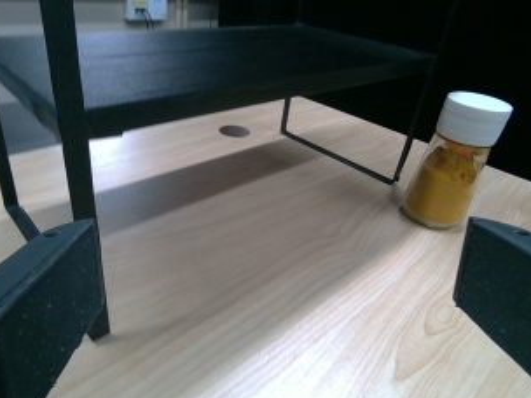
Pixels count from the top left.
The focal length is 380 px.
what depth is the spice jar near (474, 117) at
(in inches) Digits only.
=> 15.9
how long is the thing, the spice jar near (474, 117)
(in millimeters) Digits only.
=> 163
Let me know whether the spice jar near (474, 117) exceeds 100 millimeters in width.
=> Nope
